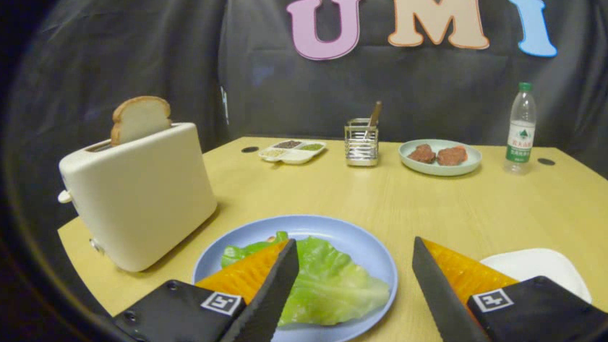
> how far away is the spot at (517, 152) from the camera in this shot
Report lengths in centimetres.
35.4
> How much farther than the spot at (171, 159) is the spot at (400, 16) from the camera in centimetres?
30.4
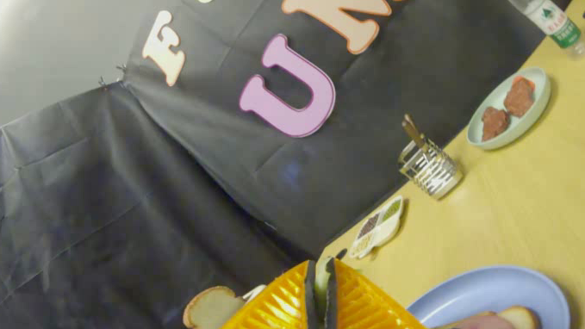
> how far away is the spot at (146, 96) from the camera in this shot
Report lengths in centimetres.
119.3
> How much farther than the spot at (549, 143) is the spot at (123, 55) from the camera in centimetres?
97.0
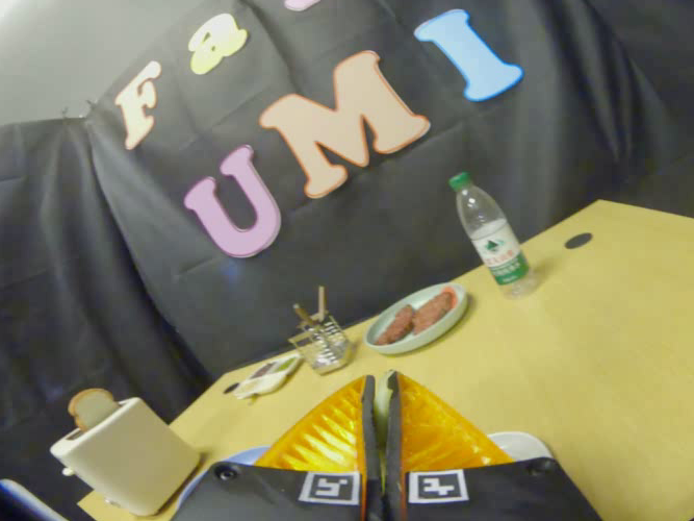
> how far away is the spot at (391, 152) from the camera in this shot
Report lengths in centimetres.
81.0
> How much farther than the spot at (182, 433) is the spot at (237, 164) from the camera in centimetres?
32.1
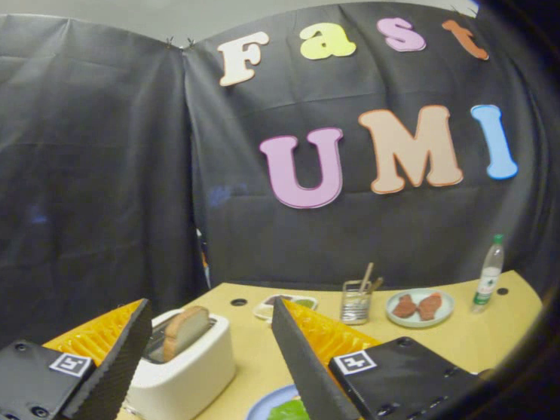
> how far away is the spot at (178, 227) from the camera in this shot
Report lengths in centimetres.
94.0
> How much farther than the spot at (35, 332) is the spot at (336, 268) from the camera in centimetres?
55.6
